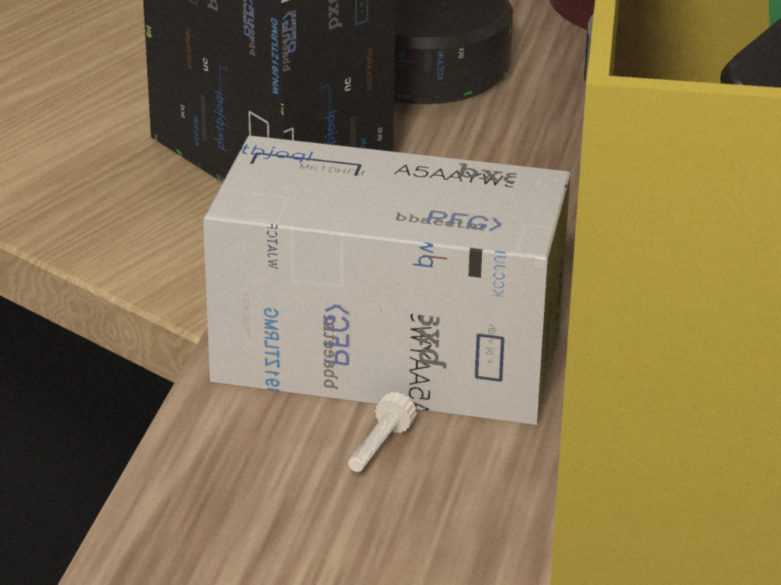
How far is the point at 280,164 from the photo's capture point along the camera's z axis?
796mm

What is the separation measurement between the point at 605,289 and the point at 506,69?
1.479 ft

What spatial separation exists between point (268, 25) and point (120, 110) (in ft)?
0.500

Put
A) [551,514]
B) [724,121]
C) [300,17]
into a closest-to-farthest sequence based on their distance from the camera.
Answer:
[724,121], [551,514], [300,17]

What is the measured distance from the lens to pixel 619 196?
557mm

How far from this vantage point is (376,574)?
71.3 cm

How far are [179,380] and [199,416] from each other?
25 millimetres

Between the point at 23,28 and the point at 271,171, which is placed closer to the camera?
the point at 271,171

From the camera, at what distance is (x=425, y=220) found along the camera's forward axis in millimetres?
763

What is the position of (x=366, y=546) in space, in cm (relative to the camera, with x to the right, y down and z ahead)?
(-0.8, 8.8, 72.5)

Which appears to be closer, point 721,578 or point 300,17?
point 721,578

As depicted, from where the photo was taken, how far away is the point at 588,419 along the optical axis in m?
0.598

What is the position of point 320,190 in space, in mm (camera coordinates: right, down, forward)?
(-26, -38, 781)

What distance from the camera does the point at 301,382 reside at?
0.795 m

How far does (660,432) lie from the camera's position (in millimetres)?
597

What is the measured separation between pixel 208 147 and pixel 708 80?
227mm

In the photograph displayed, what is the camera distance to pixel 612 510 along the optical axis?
2.017ft
